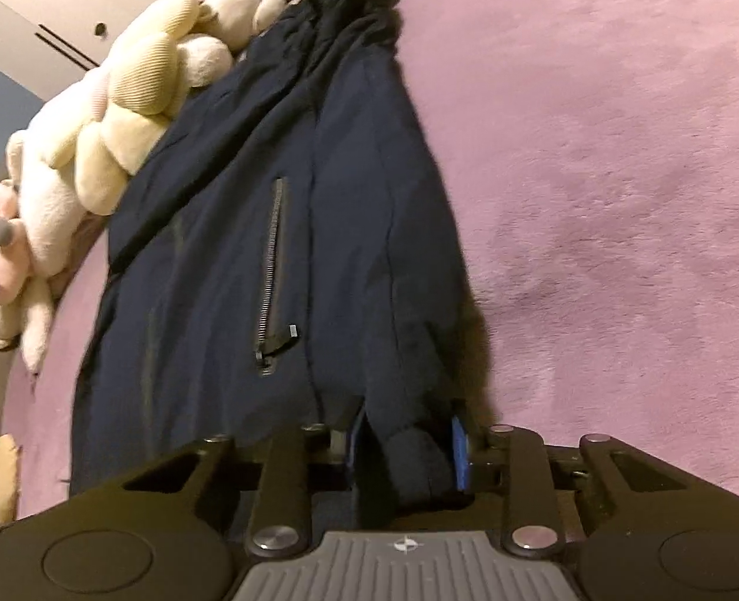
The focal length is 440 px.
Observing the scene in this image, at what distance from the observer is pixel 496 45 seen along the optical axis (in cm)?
22.1

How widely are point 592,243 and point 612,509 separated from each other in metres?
0.10

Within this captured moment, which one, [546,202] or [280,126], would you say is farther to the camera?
[280,126]

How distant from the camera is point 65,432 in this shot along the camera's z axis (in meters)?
0.54

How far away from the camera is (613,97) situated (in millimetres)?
148

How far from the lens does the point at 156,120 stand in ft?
2.29

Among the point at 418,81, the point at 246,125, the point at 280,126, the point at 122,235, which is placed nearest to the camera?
the point at 418,81

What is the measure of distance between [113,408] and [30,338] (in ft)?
3.49

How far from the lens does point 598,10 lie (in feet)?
0.59

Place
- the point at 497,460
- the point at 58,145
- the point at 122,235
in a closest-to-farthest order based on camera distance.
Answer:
the point at 497,460
the point at 122,235
the point at 58,145

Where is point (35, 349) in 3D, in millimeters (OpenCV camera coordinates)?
(-1013, 141, 1030)

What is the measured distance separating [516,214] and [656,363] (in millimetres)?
80

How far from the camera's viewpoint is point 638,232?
4.99 inches

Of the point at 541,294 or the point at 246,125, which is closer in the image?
the point at 541,294

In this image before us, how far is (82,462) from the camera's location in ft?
1.21

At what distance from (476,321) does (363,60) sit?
0.803ft

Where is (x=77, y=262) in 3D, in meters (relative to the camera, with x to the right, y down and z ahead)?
(-0.874, -0.115, 1.093)

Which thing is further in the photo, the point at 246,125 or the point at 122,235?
the point at 122,235

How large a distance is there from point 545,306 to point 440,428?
5.8 cm

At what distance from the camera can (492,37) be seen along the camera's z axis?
22.9 centimetres

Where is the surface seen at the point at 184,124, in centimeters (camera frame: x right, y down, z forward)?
(-24.9, -23.2, 51.2)

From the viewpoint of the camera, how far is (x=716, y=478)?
8.4 cm

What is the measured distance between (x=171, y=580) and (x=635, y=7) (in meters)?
0.28
